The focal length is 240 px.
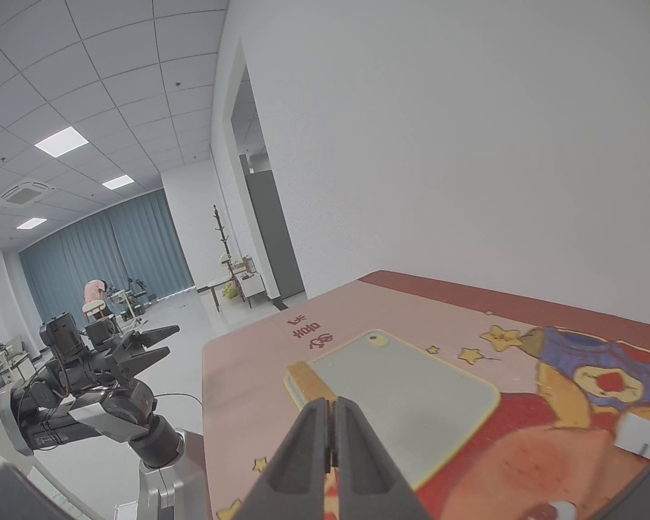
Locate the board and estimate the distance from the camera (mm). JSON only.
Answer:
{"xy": [406, 396], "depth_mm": 252}

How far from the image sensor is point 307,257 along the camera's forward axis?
4.523 feet

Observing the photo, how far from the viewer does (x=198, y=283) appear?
15.796 feet

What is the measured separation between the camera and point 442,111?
0.43 m

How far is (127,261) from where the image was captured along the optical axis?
463.7 centimetres

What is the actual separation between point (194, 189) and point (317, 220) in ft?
15.50

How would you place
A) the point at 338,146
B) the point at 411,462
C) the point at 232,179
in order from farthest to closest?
the point at 232,179 → the point at 338,146 → the point at 411,462

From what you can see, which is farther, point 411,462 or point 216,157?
point 216,157

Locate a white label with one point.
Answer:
(645, 434)

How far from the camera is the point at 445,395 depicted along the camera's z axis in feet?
0.76

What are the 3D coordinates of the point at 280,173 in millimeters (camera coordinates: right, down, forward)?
(-265, -516, 1360)

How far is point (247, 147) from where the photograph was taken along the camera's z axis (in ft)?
14.55

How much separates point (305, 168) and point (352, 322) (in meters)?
0.82

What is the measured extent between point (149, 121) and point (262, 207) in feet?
6.88

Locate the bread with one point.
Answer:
(315, 383)

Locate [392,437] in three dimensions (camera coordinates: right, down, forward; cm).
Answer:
(7.1, 18.5, 20.1)

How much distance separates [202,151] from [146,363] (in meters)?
5.11

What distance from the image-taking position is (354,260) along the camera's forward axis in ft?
3.07

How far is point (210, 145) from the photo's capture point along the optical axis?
4071 mm
